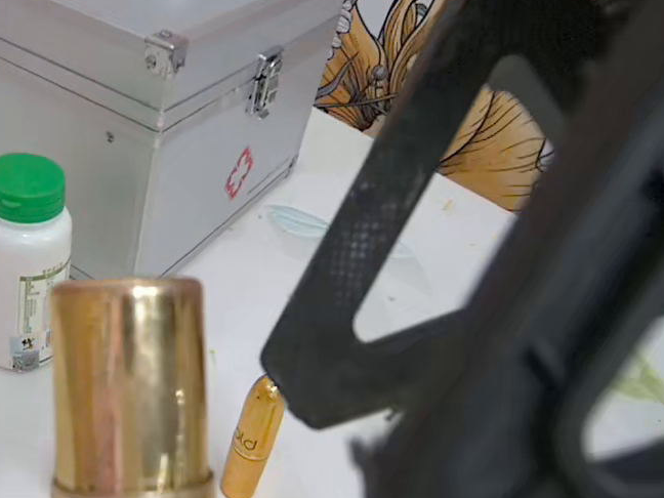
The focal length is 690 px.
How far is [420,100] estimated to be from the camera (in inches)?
4.50

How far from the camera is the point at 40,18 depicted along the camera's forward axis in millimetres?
362

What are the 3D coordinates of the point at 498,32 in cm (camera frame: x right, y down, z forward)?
(2.3, -3.0, 11.9)

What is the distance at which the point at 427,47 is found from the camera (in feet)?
0.387

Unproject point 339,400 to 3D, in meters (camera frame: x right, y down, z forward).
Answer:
(0.000, 0.022, 0.110)

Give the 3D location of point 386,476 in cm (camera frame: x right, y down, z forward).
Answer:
(0.3, 1.6, 5.3)

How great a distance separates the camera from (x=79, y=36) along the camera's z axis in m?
0.358

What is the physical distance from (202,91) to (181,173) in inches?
1.85

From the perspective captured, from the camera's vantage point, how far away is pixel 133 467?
0.062m

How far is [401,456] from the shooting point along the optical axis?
5.3 cm

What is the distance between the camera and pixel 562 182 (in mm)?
53

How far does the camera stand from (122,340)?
0.063 metres

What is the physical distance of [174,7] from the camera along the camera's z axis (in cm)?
38.9
